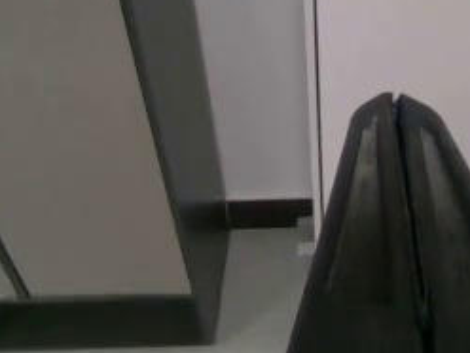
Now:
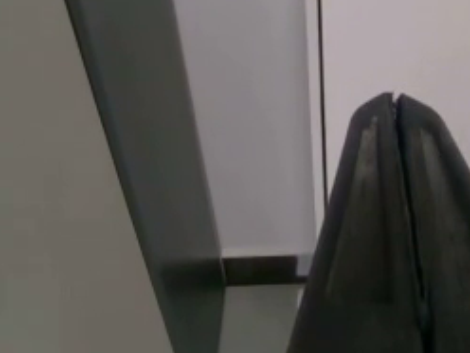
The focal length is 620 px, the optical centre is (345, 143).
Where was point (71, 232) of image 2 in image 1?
[99, 146]
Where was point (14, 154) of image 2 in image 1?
[55, 72]
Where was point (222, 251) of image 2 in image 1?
[227, 195]
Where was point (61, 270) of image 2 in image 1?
[90, 183]
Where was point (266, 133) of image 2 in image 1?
[268, 81]
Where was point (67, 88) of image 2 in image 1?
[102, 11]
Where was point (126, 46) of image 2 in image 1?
out of view
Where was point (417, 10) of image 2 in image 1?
out of view
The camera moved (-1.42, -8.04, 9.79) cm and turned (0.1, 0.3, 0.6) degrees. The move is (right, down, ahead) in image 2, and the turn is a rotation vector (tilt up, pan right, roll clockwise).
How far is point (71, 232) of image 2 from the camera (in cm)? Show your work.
Match in image 1: (99, 146)
Lens distortion: small
Corrected for the turn = (99, 146) rotated by (-0.1, -0.3, -0.6) degrees = (95, 150)
Parallax in y = 150 − 232 = -82 px
Pixels from centre = 150 − 143 = 7 px
Depth = (focal length × move down − pixels from centre × move ahead) ÷ parallax = (620 × (-8.04) − 7 × 9.79) ÷ (-82) = (-4984.8 − 68.53) ÷ (-82) = -5053.33 ÷ (-82) = 61.6 cm
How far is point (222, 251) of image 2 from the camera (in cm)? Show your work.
Match in image 1: (227, 195)
Lens distortion: small
Corrected for the turn = (227, 195) rotated by (-0.1, -0.3, -0.6) degrees = (224, 197)
Parallax in y = 197 − 251 = -54 px
Pixels from centre = 197 − 143 = 54 px
Depth = (focal length × move down − pixels from centre × move ahead) ÷ parallax = (620 × (-8.04) − 54 × 9.79) ÷ (-54) = (-4984.8 − 528.66) ÷ (-54) = -5513.46 ÷ (-54) = 102.1 cm
